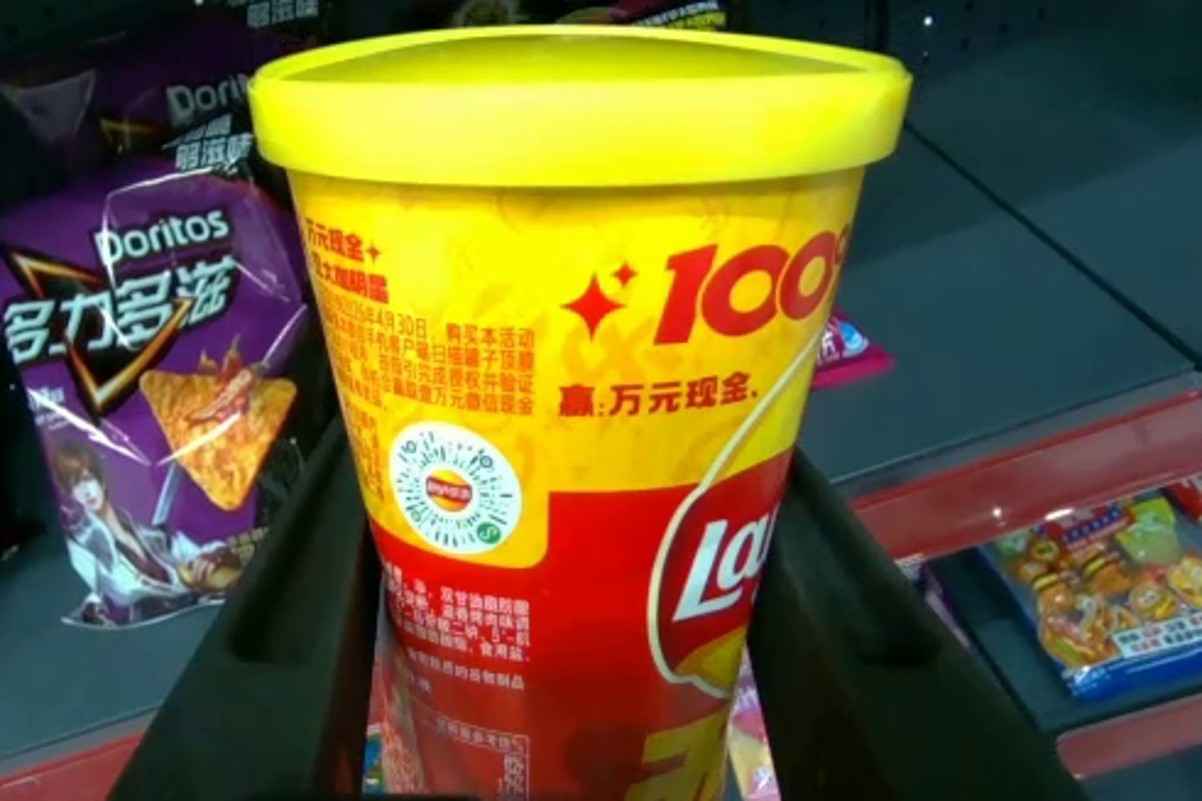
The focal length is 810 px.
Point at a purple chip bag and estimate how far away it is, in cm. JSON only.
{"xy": [140, 278], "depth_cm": 39.2}
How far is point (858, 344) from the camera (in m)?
0.389
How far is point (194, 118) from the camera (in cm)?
42.1
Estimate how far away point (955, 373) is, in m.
0.365
